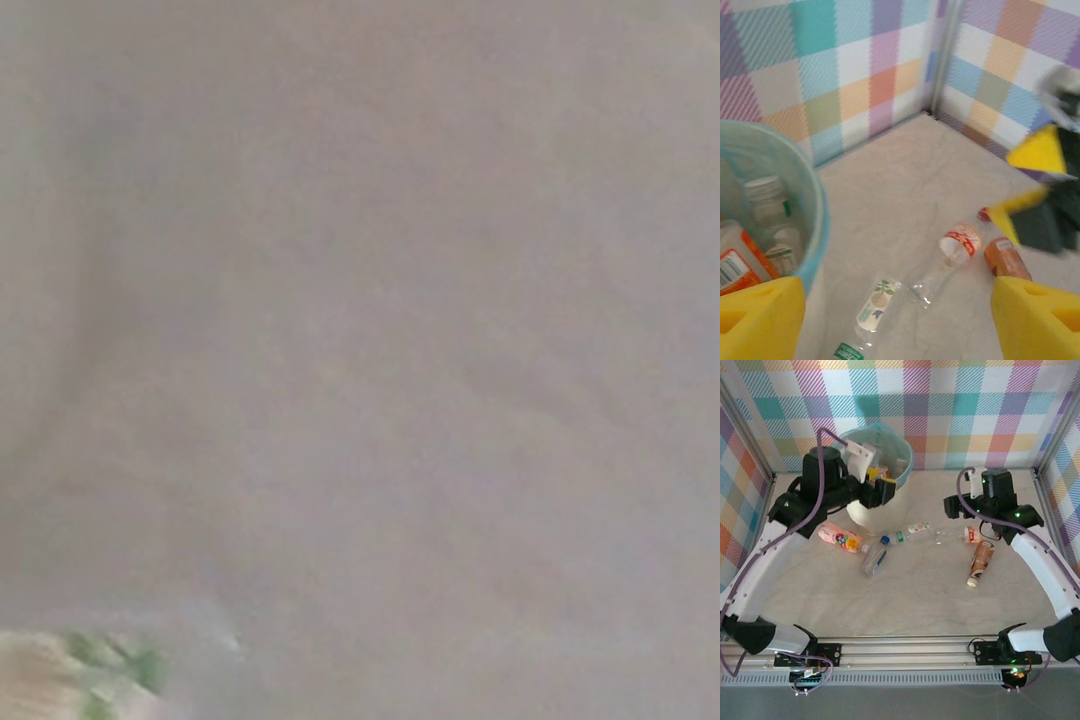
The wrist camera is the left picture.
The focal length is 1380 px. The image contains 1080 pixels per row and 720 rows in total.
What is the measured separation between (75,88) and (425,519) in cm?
20.9

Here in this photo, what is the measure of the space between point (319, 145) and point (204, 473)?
0.423 ft

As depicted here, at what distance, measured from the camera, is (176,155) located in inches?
18.84

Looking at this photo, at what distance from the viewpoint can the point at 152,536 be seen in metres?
0.407

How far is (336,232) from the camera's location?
45.9cm

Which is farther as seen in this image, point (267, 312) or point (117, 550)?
point (267, 312)

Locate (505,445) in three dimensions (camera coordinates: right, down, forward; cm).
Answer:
(4.4, 2.6, 41.7)

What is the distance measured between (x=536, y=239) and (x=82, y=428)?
15.9 centimetres

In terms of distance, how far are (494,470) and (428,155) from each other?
0.395ft

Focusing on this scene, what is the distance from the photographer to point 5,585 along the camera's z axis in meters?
0.401

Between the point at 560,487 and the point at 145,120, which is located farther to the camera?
the point at 145,120

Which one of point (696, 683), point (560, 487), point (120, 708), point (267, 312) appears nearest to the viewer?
point (120, 708)

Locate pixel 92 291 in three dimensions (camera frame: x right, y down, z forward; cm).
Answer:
(-8.7, -2.2, 44.8)

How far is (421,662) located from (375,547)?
0.122 ft

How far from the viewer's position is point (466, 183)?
467 mm

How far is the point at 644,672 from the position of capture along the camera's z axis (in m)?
0.380

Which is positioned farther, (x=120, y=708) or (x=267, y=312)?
(x=267, y=312)

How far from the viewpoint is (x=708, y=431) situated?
41.6 cm

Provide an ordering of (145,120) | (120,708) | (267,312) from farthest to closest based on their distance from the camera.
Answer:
(145,120), (267,312), (120,708)

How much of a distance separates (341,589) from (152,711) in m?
0.088

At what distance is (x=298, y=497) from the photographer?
411 millimetres

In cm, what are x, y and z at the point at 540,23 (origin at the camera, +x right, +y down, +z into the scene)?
(6.4, -12.1, 50.1)

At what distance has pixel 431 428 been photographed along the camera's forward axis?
1.381 ft
